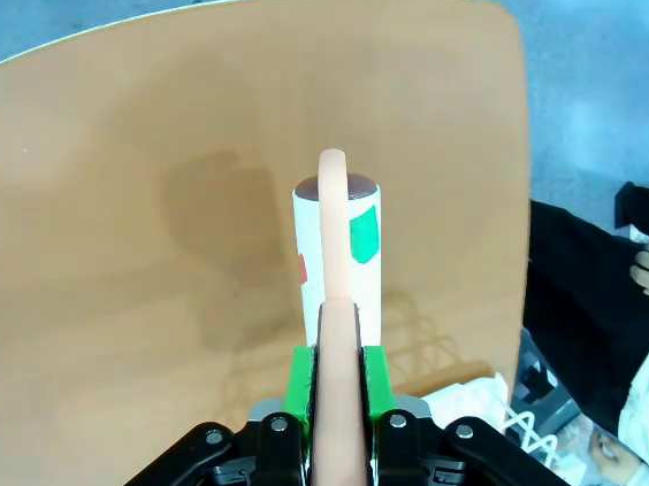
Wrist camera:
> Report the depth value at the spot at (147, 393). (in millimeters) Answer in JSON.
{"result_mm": 279}
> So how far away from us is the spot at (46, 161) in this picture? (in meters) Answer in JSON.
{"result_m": 0.216}
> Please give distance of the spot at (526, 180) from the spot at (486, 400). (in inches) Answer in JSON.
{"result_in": 8.6}
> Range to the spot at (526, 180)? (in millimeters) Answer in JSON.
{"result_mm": 325}
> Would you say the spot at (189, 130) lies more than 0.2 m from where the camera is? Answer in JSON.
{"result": true}
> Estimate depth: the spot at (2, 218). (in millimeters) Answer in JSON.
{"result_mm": 215}
